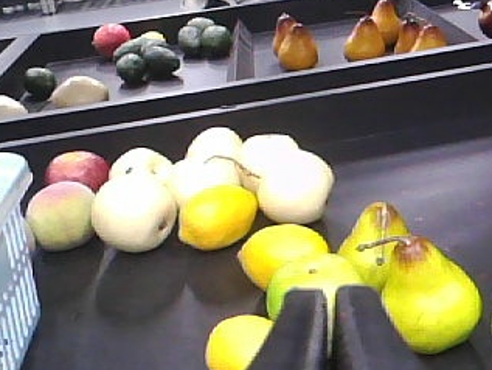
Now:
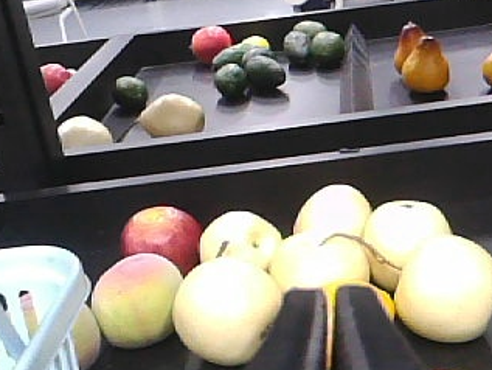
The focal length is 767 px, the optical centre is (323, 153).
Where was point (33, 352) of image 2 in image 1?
[1, 199]
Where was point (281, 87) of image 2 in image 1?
[176, 73]
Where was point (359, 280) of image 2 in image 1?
[230, 184]
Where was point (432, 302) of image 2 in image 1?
[280, 196]
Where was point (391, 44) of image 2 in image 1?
[272, 35]
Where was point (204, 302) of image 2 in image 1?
[114, 205]
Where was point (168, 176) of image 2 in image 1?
[80, 132]
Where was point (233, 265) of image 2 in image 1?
[136, 178]
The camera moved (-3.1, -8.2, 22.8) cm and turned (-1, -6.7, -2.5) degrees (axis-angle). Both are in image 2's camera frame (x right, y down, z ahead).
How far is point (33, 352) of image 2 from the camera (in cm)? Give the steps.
Same point in image 1: (1, 199)
Lens distortion: small
Corrected for the turn = (1, 199) rotated by (1, 6.7, 2.5) degrees = (101, 172)
Shift in y = 172 − 352 = -180 px
Pixels from centre = 172 − 153 = 19 px
Depth = (focal length × move down − pixels from centre × move ahead) / shift = (767 × (-8.2) − 19 × 22.8) / (-180) = (-6289.4 − 433.2) / (-180) = -6722.6 / (-180) = 37.3 cm
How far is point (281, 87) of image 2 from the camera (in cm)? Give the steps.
Same point in image 1: (176, 73)
Lens distortion: small
Corrected for the turn = (176, 73) rotated by (1, 6.7, 2.5) degrees = (271, 56)
Shift in y = 56 − 87 = -31 px
Pixels from centre = 56 − 153 = -97 px
Depth = (focal length × move down − pixels from centre × move ahead) / shift = (767 × (-8.2) − (-97) × 22.8) / (-31) = (-6289.4 − (-2211.6)) / (-31) = -4077.8 / (-31) = 131.5 cm
